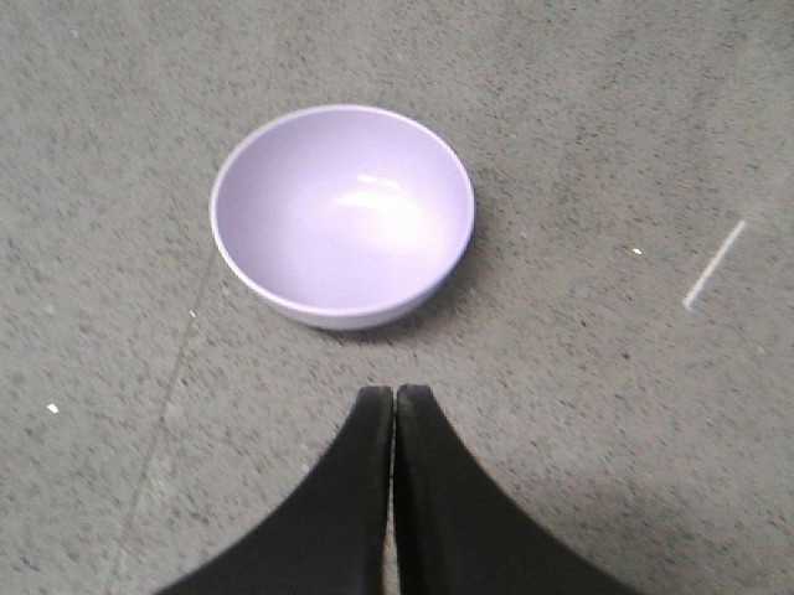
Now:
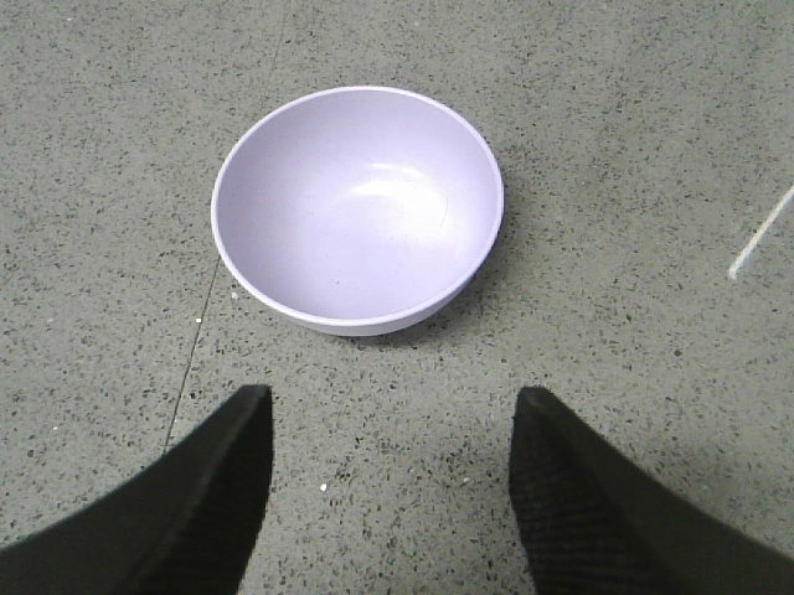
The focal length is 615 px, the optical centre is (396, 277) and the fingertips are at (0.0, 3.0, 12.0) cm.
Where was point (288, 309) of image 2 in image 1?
[278, 298]
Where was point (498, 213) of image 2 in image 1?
[468, 226]
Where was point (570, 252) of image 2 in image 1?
[533, 264]
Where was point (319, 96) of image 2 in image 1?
[311, 113]
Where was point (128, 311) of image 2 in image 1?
[125, 303]
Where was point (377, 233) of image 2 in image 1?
[360, 239]
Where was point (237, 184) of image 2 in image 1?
[234, 187]
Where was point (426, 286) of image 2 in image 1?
[401, 286]
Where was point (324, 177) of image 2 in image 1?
[313, 187]
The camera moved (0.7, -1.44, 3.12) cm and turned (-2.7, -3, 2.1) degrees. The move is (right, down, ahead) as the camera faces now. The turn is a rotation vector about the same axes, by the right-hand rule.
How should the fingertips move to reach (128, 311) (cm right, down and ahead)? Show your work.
Same point in image 1: (125, 303)
Lens distortion: small
With the camera's turn undone = (125, 303) rotated by (2.7, 3, -2.1) degrees = (163, 283)
Disparity in x = 163 - 128 = 35 px
Pixels from centre = 163 - 396 = -233 px
Depth = (focal length * move right - pixels from centre * move ahead) / disparity = (615 * 0.7 - (-233) * 3.12) / 35 = (430.5 - (-726.96)) / 35 = 1157.46 / 35 = 33.1 cm
Right of the camera = (x - centre x) * depth / focal length = (128 - 396) * 33.1 / 615 = -14.4 cm
Down from the camera = (y - centre y) * depth / focal length = (311 - 277) * 33.1 / 615 = 1.8 cm
Offset = (right, down, depth) - fingertips = (-14.4, 1.8, 33.1) - (0.0, 3.0, 12.0) = (-14.4, -1.2, 21.1) cm
Would closing now pinch that exact spot? no
